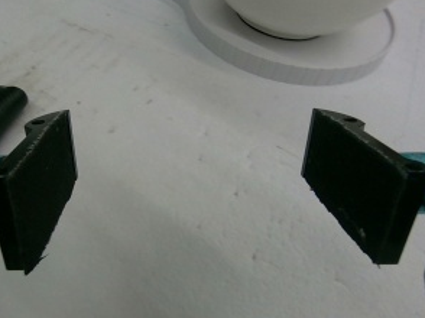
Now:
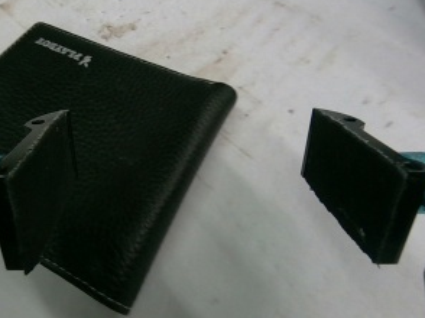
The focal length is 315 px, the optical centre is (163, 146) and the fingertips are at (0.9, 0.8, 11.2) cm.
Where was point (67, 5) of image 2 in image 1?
out of view
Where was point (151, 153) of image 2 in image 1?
out of view
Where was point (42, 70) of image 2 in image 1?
out of view
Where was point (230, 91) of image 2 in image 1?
[19, 91]
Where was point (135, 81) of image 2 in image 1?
out of view
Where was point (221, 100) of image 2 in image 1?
[12, 99]
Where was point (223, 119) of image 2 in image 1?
[15, 113]
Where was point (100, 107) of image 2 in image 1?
out of view
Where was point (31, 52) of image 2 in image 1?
out of view
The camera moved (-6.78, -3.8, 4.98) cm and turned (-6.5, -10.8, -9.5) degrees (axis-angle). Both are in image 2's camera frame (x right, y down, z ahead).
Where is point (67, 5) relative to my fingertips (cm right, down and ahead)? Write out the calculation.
In image 1: out of view, so can't triangulate
Depth: about 18.8 cm
Right of the camera = (x - centre x) * depth / focal length = (67 - 163) * 18.8 / 315 = -5.7 cm
Down from the camera = (y - centre y) * depth / focal length = (5 - 146) * 18.8 / 315 = -8.4 cm
Offset = (right, down, depth) - fingertips = (-5.7, -8.4, 18.8) - (0.9, 0.8, 11.2) = (-6.6, -9.2, 7.6) cm
If I closed now, would that point be between the fingertips? no
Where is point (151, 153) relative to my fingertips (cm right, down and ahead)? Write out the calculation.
In image 1: out of view, so can't triangulate
Depth: about 11.8 cm
Right of the camera = (x - centre x) * depth / focal length = (151 - 163) * 11.8 / 315 = -0.4 cm
Down from the camera = (y - centre y) * depth / focal length = (153 - 146) * 11.8 / 315 = 0.3 cm
Offset = (right, down, depth) - fingertips = (-0.4, 0.3, 11.8) - (0.9, 0.8, 11.2) = (-1.3, -0.5, 0.6) cm
If I closed now, would that point be between the fingertips? maybe
